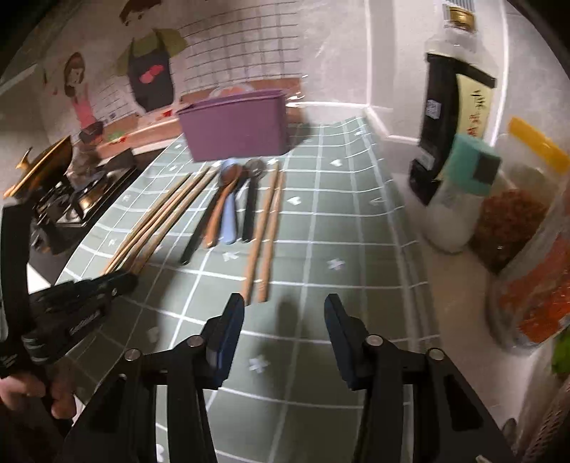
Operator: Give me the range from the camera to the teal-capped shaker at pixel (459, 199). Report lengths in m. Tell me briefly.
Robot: About 0.152 m from the camera.
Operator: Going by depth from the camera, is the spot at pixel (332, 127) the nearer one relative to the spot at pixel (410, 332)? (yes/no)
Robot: no
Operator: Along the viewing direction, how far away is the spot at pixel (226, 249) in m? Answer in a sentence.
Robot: That's 0.218 m.
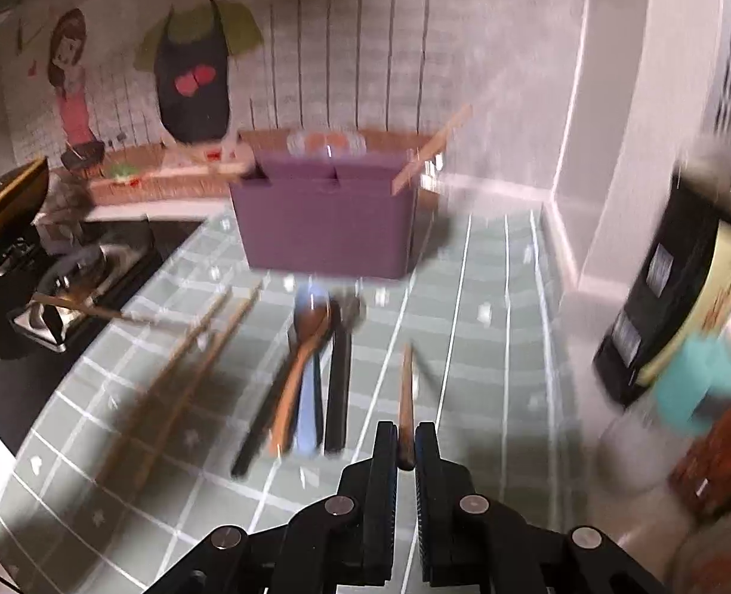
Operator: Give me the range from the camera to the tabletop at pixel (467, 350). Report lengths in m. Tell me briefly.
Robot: About 0.303 m from the camera.
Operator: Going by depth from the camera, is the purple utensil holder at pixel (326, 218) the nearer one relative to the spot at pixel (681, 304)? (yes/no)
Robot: no
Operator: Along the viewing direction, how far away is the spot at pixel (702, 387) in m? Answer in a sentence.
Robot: That's 0.125 m.
